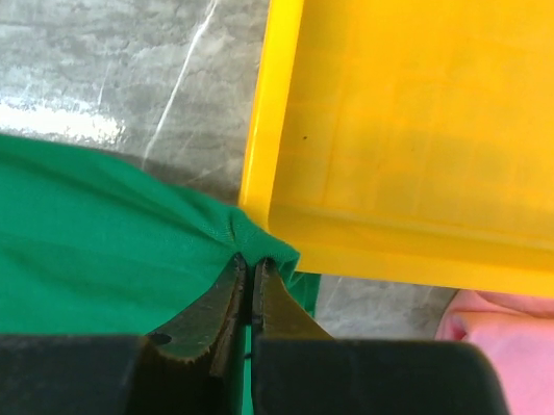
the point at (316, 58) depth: 8.2 in
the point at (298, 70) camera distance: 8.1 in
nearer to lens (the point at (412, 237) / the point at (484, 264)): the point at (484, 264)
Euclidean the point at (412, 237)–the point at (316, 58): 4.1 in
